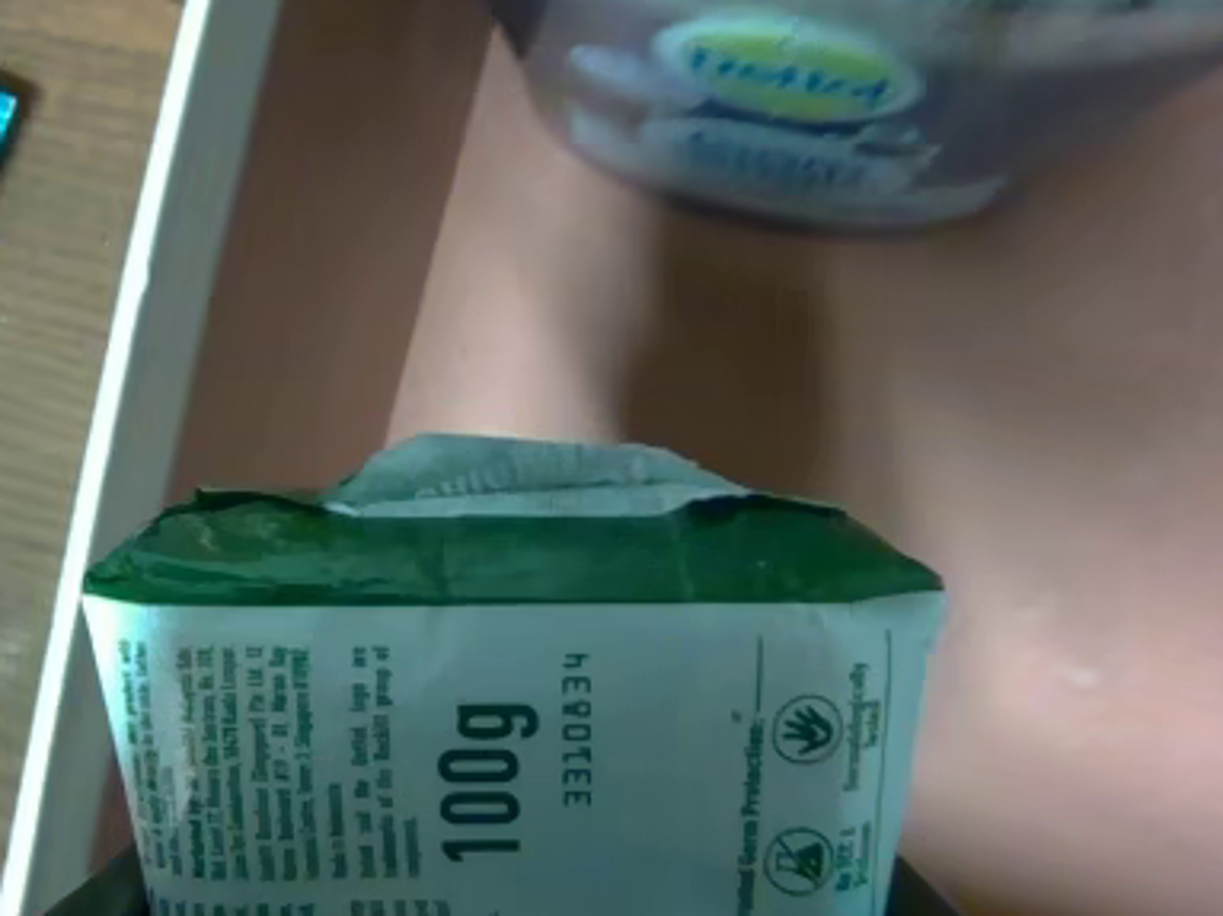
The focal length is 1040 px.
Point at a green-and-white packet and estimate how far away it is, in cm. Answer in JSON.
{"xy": [512, 678], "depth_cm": 6.5}
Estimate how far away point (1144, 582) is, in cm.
16.9
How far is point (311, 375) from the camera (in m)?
0.14
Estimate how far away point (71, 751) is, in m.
0.10
